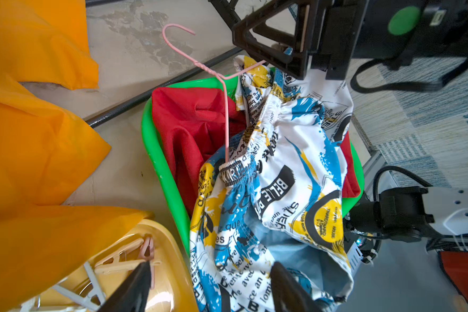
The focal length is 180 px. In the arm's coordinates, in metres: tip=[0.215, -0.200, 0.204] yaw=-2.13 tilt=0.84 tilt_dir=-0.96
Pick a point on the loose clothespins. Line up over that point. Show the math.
Loose clothespins: at (121, 266)
Going straight down, the gripper lands at: (170, 232)
Gap right in the picture ≈ -0.048 m
Gap up in the picture ≈ -0.040 m
Picture right, in the arm's axes = (cos(yaw), sin(yaw)) = (cos(-2.13), sin(-2.13)) = (-0.531, -0.848)
Picture up, in the arm's axes = (-sin(yaw), cos(yaw)) = (0.848, -0.531)
Move = gap right · picture right + gap up · picture up = -0.048 · (-0.531, -0.848) + (-0.040) · (0.848, -0.531) = (-0.008, 0.062) m
Goal = tip + move = (0.215, -0.200) + (-0.008, 0.062) = (0.207, -0.138) m
Distance to move = √((-0.008)² + 0.062²) = 0.063 m
Lined up before moving (within 0.02 m)? 0.063 ≥ 0.02, so no
